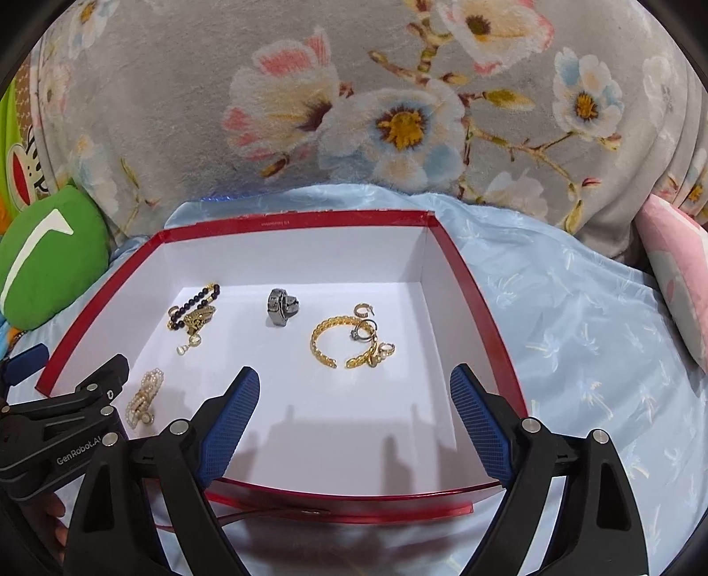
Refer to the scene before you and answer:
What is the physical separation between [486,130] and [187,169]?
0.47 m

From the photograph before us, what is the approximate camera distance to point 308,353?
241 millimetres

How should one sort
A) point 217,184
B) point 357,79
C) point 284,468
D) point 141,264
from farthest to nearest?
point 217,184 > point 357,79 > point 141,264 > point 284,468

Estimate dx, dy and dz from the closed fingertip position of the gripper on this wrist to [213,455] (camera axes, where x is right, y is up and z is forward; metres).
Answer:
(-0.044, -0.012, -0.064)

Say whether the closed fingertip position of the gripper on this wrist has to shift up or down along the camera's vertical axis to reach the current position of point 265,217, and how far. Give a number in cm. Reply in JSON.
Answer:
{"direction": "up", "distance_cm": 12.0}

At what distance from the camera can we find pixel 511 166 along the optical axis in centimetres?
34.2

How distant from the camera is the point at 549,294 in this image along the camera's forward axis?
270 millimetres

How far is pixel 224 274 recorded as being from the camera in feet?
1.01

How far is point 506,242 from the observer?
31.5 cm

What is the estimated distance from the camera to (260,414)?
192 millimetres

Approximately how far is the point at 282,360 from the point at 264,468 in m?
0.10

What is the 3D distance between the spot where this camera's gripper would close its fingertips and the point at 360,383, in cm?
9.2

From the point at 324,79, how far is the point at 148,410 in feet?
1.38

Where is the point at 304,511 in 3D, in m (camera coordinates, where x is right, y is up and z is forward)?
(-0.028, -0.114, 0.112)

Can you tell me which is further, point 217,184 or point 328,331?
point 217,184

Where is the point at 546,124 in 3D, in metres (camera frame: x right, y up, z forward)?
(0.283, 0.257, 0.271)

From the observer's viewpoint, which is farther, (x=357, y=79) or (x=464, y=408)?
(x=357, y=79)

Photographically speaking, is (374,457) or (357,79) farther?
(357,79)

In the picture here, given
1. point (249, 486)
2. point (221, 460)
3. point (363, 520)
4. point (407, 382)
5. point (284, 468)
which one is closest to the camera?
point (221, 460)

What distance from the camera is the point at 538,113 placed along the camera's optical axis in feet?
0.86

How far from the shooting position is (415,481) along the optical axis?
0.15 metres

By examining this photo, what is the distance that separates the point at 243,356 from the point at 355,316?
0.12m

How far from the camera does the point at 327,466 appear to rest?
16.2 cm

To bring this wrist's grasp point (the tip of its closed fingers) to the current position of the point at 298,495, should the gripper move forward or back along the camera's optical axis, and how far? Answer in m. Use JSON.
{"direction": "back", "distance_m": 0.043}

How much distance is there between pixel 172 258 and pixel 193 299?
0.201 ft

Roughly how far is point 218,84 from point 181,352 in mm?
351

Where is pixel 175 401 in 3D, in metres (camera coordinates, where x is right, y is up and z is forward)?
(-0.161, -0.092, 0.193)
